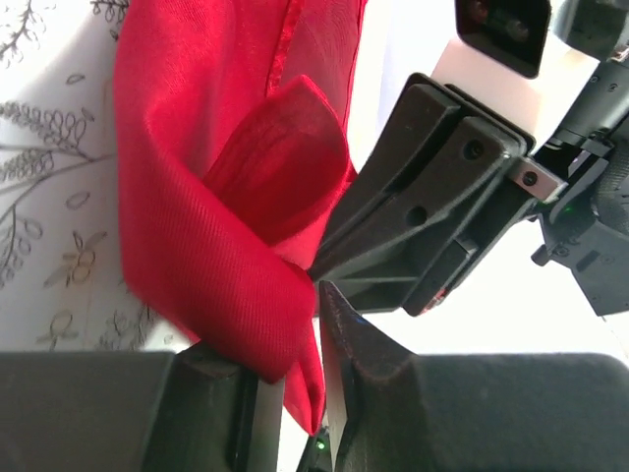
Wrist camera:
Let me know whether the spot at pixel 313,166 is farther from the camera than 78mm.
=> yes
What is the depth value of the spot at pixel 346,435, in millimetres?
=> ~61mm
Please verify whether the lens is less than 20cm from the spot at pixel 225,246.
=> yes
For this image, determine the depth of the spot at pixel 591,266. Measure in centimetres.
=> ~22cm
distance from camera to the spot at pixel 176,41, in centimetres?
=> ~9cm
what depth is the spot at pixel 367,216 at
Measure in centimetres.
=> ~17cm
